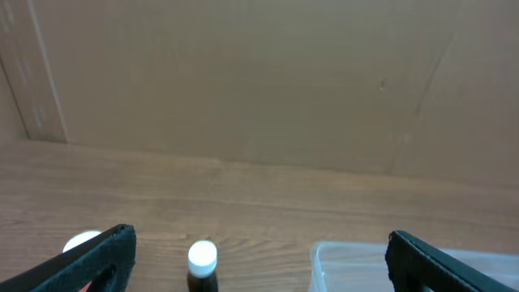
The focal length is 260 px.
Q1. What's the distance from the claw tips to the dark bottle? No need to be exact. Say it as you would aloud.
A1. twenty centimetres

Q2. The container at x=349, y=263: still ahead of the fingertips after they advance 33 centimetres in the direction they face?
A2. no

Q3. Looking at this frame, should the TCP go left to align with the container at x=349, y=263?
A3. no

Q4. Find the gripper-frame vertical offset from the pointing axis to the container at x=349, y=263. No need to be exact. Say it as you would aloud.
A4. twenty-one centimetres down

